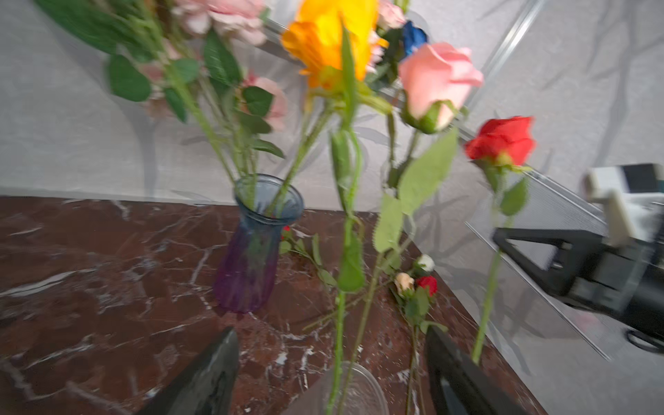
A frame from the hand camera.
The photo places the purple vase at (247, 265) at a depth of 0.356 m.
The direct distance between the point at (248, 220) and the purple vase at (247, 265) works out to 0.077 m.
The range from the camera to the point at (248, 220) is 0.319 m.
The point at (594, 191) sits 0.252 m from the camera.
